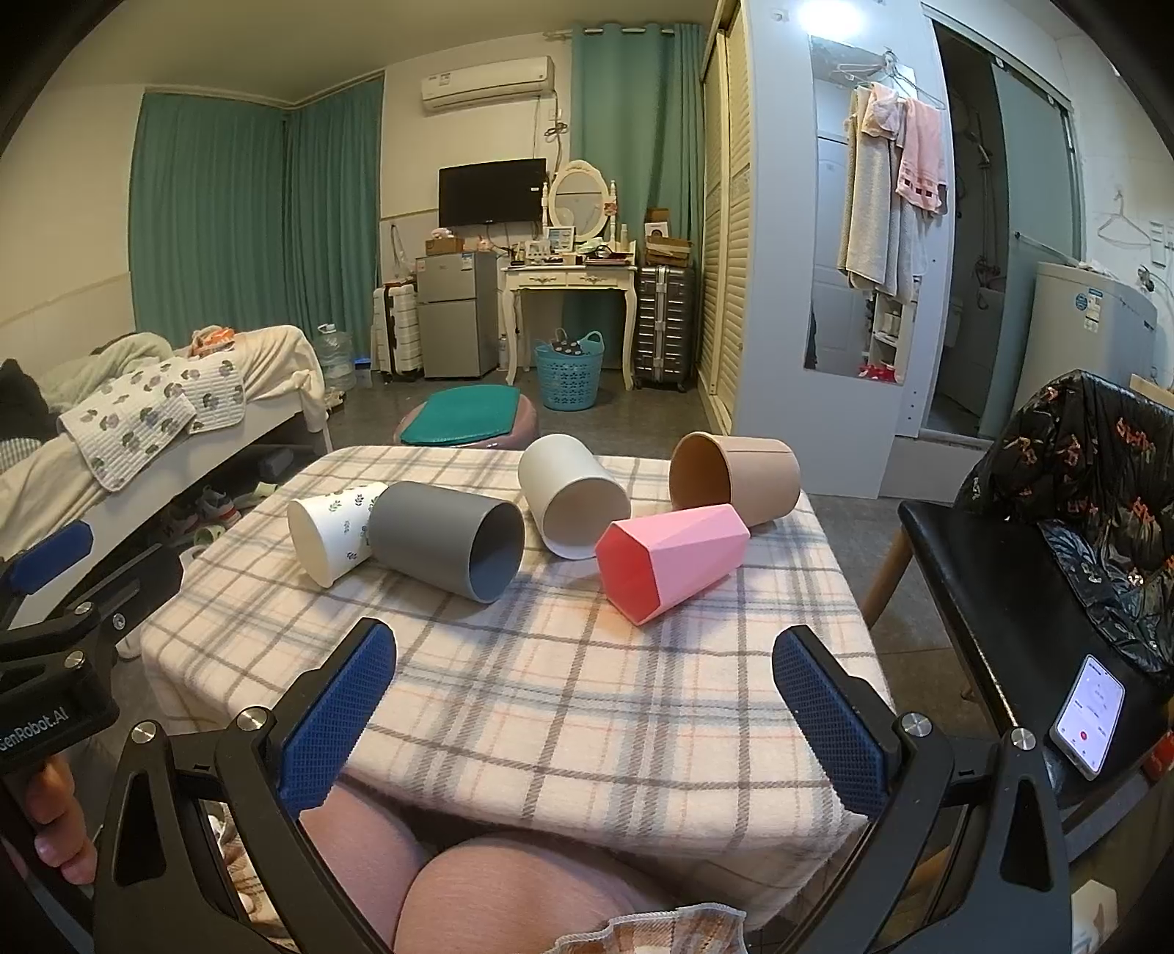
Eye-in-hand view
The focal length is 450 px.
### If a box is put right beside the tan cup at (752, 475) on its right-hand side in the picture, is it horizontally closer to the white cup at (328, 528) than the tan cup at (752, 475) is?
no

### Swiping on a touchscreen showing this image from the tan cup at (752, 475) straight over to the white cup at (328, 528), would the swipe go right or left?
left

